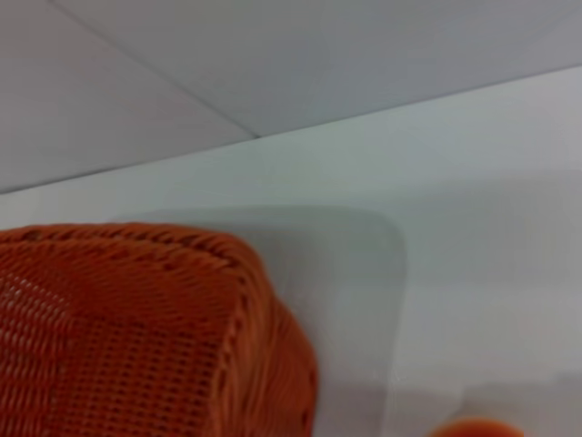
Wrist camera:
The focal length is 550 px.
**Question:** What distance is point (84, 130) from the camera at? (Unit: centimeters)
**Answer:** About 39.9 centimetres.

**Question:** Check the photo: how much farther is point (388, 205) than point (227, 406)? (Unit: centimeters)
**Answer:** Estimated 10.2 centimetres.

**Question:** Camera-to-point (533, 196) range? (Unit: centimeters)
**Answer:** 25.1 centimetres, roughly.

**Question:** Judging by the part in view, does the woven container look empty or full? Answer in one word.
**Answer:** Empty

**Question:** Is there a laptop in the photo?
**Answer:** No, there is no laptop in view.

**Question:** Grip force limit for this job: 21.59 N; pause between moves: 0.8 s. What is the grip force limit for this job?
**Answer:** 21.59 N

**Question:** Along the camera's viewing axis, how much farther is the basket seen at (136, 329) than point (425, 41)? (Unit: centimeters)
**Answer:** 11.7 centimetres.

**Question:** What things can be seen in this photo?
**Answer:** An orange woven basket and part of a small orange object are on a white surface, beside pale panels.

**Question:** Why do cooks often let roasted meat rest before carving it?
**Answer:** Resting helps the meat hold on to more of its juices when it is cut.

